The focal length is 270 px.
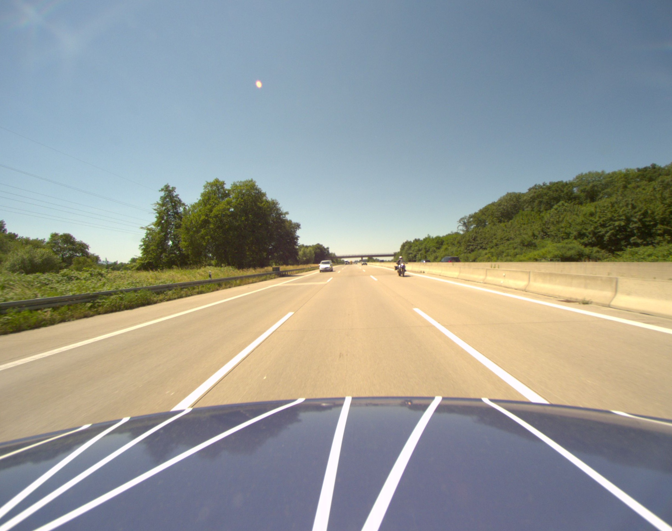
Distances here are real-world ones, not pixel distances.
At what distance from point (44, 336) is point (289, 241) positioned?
63211mm

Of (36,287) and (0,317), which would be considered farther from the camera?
(36,287)

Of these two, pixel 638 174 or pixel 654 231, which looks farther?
pixel 638 174

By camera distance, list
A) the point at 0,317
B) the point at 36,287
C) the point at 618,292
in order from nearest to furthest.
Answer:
the point at 618,292 < the point at 0,317 < the point at 36,287

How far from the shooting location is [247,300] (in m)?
12.8

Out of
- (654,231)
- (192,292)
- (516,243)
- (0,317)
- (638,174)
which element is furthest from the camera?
(638,174)

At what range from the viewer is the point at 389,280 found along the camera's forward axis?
19632 millimetres

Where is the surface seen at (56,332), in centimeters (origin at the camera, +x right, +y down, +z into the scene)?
(-766, 184, 774)

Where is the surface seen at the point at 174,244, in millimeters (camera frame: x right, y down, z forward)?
(-24336, -3188, 41650)

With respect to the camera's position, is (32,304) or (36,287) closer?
(32,304)

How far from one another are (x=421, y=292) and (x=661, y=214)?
48286 mm

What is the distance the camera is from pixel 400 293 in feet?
40.6

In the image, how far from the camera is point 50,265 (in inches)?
2208

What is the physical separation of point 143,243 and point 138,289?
43153 mm

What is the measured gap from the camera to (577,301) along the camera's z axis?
25.9 feet

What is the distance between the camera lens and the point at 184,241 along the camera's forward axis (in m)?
35.9

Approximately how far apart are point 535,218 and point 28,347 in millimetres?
82940

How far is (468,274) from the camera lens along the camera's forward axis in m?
16.0

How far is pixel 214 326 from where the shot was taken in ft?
24.4

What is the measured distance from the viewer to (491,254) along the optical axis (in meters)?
59.9

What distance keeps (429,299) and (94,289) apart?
550 inches

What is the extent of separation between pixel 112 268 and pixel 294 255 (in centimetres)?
5190

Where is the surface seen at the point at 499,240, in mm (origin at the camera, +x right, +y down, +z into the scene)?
(39593, -5906, 61842)
